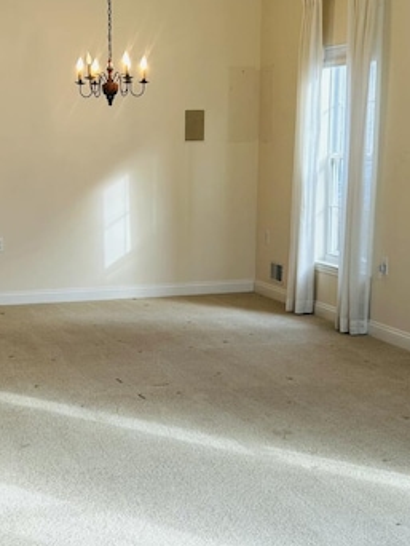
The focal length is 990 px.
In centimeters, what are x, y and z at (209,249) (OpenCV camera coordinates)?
(4, -20, 907)

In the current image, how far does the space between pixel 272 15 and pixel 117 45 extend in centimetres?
135

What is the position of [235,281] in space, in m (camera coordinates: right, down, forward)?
(0.27, 0.09, 9.20)

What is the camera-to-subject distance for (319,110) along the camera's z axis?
7892 millimetres

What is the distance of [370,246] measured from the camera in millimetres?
7260

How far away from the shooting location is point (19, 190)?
8.40 metres

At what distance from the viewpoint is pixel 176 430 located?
4.90 metres

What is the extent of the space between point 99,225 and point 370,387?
359 cm

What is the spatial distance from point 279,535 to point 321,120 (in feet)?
15.8

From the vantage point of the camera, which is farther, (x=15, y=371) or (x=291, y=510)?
(x=15, y=371)

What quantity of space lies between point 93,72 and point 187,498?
4733mm

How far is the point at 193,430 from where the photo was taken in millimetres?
4909

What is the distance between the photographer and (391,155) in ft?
23.0

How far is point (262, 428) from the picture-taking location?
498 cm

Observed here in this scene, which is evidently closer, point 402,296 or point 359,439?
point 359,439

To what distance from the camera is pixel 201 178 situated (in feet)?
29.3

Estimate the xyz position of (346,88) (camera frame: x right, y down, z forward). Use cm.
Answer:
(101, -132, 741)

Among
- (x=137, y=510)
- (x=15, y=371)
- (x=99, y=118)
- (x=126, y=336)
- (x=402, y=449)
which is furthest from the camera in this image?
(x=99, y=118)

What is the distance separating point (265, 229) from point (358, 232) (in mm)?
1880

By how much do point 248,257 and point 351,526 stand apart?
5.60 meters

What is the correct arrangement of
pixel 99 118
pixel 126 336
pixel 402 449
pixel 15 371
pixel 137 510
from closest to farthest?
pixel 137 510 → pixel 402 449 → pixel 15 371 → pixel 126 336 → pixel 99 118

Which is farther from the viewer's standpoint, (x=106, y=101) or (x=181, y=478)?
(x=106, y=101)

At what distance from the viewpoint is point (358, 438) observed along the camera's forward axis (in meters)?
4.85
